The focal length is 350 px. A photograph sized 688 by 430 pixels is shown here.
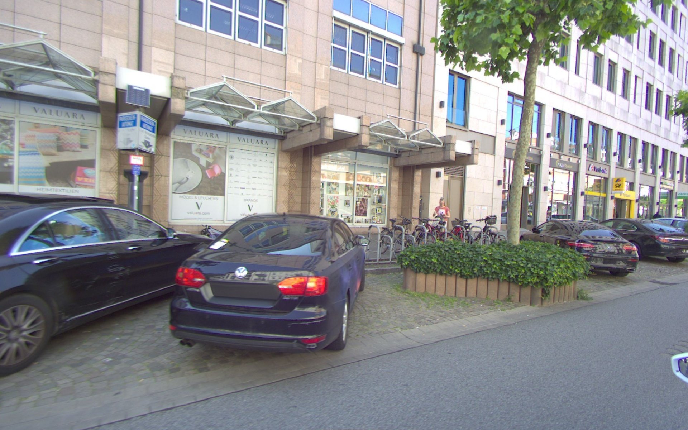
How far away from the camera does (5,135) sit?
916 centimetres

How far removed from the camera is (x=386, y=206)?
1604 cm

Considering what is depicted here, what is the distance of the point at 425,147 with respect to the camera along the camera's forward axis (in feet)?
46.6

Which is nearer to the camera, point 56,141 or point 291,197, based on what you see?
point 56,141

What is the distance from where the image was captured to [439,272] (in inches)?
260

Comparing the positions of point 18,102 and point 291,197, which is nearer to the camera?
point 18,102

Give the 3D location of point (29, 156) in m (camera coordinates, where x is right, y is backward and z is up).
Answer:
(-8.47, -9.42, 1.58)

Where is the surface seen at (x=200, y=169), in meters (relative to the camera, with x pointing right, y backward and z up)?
(-4.89, -11.82, 1.55)

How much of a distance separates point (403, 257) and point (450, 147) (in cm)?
797

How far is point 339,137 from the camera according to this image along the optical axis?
12.1 meters

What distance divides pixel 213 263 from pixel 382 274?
5226 mm

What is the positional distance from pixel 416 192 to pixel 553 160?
12.9m

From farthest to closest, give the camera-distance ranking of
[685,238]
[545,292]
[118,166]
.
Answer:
[685,238], [118,166], [545,292]

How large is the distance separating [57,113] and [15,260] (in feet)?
28.9

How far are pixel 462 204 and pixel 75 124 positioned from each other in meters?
16.6

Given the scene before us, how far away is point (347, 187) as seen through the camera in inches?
616

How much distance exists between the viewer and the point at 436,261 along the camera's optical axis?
21.6 feet

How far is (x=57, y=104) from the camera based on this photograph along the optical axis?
9748 mm

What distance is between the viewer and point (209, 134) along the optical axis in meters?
11.9

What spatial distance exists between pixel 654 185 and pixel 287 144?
38.1m

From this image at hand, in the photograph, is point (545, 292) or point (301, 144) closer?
point (545, 292)

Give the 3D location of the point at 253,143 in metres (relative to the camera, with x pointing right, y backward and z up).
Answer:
(-3.34, -12.65, 2.54)

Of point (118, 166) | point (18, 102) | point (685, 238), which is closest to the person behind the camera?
point (18, 102)
